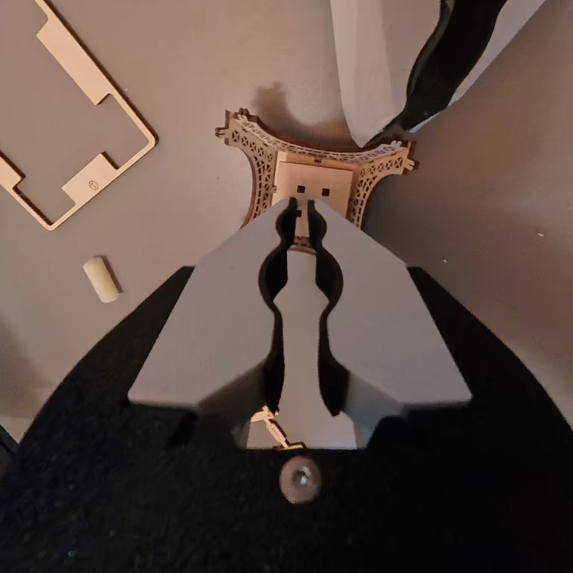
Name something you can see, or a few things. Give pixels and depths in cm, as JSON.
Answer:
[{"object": "grey table", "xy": [564, 228], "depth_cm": 14.6}]

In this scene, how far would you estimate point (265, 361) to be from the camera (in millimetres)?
74

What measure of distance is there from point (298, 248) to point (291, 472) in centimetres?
12.1

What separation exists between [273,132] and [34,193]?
0.140 meters

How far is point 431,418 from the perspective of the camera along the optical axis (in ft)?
0.212

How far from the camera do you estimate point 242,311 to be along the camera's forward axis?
3.35 inches

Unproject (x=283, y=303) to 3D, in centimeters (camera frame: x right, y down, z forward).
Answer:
(-0.1, 0.8, 20.0)

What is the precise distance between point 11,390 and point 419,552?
1.126ft

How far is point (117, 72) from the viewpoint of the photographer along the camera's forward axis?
143mm

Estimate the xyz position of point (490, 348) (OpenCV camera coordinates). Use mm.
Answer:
(43, 13, 75)

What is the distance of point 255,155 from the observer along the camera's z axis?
14.2 cm

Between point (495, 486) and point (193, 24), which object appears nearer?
point (495, 486)

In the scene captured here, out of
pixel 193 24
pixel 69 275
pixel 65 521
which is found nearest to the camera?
pixel 65 521

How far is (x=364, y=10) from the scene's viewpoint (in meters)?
0.067

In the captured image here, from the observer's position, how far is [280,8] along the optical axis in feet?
0.389

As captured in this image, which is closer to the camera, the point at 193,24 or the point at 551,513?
the point at 551,513

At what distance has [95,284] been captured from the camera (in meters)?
0.205

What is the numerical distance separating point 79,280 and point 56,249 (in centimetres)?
2.2
